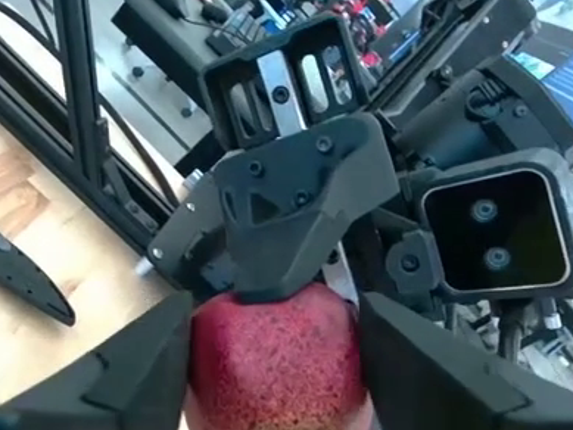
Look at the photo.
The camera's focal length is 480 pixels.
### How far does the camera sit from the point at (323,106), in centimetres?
Around 18.1 cm.

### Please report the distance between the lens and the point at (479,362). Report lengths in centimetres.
Around 7.5 cm.

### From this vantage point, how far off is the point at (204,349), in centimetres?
Around 9.8 cm.

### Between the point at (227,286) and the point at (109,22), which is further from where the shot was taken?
The point at (109,22).

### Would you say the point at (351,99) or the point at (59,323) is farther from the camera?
The point at (59,323).

